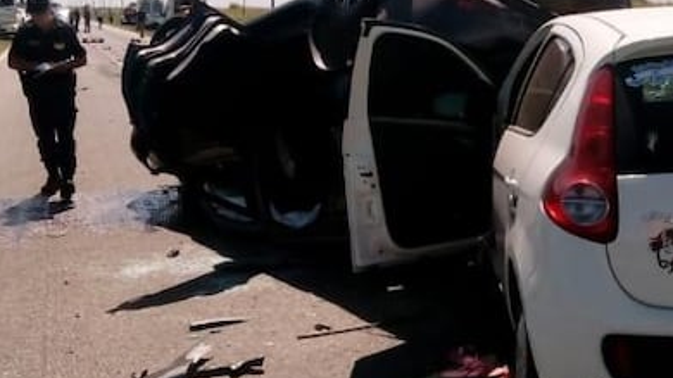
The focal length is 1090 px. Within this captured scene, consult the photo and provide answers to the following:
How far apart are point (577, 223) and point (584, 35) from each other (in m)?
0.99

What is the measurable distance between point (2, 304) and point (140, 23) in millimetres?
55647

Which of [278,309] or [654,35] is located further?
[278,309]

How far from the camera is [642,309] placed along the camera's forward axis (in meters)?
3.17

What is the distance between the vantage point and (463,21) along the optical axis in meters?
6.31

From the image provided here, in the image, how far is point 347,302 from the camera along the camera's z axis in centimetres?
619

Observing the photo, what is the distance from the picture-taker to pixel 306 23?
7.79 meters

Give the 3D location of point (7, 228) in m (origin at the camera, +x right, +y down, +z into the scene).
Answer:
(-2.53, 0.31, 8.67)

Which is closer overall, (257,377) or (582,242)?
(582,242)

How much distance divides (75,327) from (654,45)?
3.66 m

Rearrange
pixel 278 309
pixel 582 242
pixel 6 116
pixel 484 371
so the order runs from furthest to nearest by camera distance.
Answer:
pixel 6 116, pixel 278 309, pixel 484 371, pixel 582 242

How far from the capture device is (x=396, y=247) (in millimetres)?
5516

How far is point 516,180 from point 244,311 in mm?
2539

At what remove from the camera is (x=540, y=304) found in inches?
133

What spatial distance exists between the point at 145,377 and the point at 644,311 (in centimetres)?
262

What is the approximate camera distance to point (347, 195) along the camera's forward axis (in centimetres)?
549

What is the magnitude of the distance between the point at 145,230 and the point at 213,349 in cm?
324

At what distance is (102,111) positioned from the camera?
18.1 m

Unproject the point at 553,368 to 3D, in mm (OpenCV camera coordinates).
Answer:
(670, 556, 3328)

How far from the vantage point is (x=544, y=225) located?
3.44 meters

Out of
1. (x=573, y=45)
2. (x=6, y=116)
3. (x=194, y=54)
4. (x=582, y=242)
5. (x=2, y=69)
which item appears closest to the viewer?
(x=582, y=242)

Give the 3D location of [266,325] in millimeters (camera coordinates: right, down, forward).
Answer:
(-368, 725, 5839)

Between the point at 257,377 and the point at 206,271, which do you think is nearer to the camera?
the point at 257,377
